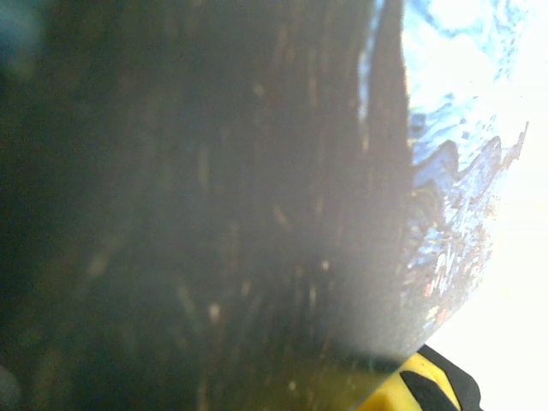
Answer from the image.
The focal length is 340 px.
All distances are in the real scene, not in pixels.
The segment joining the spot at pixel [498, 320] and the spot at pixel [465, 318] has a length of 0.05 metres.
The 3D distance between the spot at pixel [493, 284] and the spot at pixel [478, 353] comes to 0.12 metres.
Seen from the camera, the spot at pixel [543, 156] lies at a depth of 0.51 metres.
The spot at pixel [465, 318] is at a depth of 0.56 metres.
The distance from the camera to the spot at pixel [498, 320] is 0.53 metres.
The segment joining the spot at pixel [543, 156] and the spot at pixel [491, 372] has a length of 0.35 metres.
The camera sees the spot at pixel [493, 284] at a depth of 0.53 metres.
